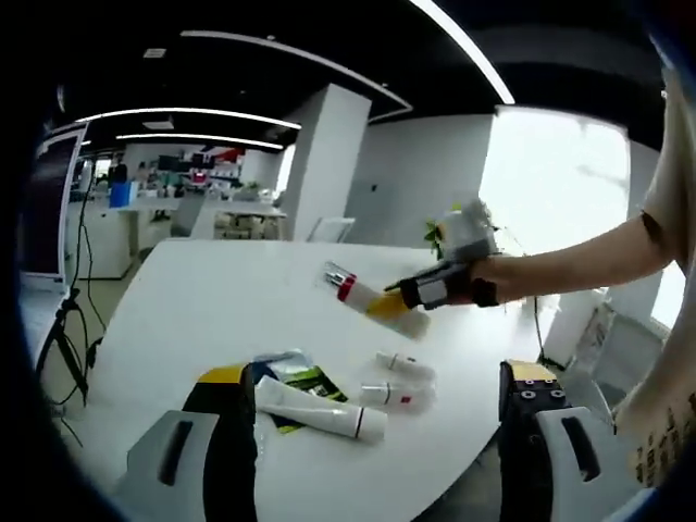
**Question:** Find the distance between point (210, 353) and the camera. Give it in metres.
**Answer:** approximately 0.30 m

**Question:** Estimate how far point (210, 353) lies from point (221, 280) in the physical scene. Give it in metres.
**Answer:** approximately 0.33 m

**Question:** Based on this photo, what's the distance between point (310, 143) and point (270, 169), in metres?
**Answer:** approximately 3.31 m

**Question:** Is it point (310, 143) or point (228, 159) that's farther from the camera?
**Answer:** point (228, 159)

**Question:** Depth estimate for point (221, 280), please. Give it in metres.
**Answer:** approximately 0.57 m

